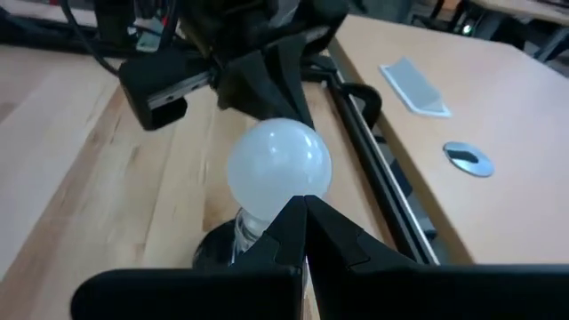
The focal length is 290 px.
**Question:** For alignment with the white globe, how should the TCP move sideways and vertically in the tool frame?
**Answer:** left by 1.2 centimetres / up by 0.5 centimetres

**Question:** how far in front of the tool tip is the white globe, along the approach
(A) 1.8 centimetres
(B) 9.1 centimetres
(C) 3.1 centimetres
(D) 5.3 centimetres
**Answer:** C

